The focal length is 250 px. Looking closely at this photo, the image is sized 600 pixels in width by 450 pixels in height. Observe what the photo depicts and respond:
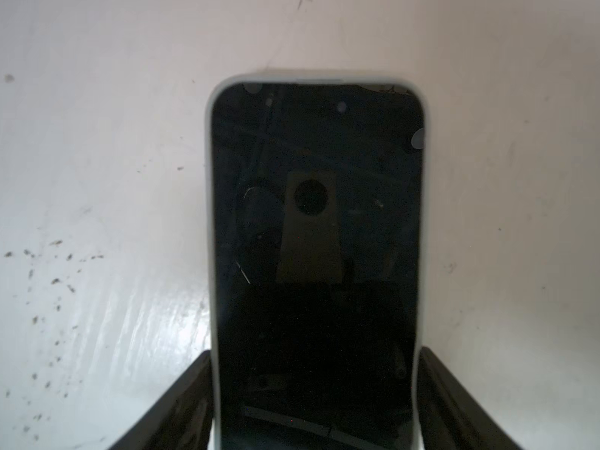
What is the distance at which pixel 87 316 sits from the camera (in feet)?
0.323

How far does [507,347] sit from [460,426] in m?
0.055

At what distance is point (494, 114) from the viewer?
0.090 meters

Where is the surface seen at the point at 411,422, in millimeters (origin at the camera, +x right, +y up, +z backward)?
(42, -69, -94)

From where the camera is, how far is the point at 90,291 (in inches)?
3.85

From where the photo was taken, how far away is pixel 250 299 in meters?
0.094

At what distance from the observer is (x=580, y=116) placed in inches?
3.50

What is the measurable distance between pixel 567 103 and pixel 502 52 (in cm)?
3.1

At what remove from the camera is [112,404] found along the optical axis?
101mm

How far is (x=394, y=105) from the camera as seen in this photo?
0.089 metres

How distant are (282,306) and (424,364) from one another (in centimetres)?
5.1

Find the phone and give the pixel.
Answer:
[316,234]

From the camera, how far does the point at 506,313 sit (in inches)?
3.77

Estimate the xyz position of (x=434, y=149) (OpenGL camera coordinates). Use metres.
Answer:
(0.050, 0.026, -0.091)

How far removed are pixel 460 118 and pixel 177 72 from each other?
103mm
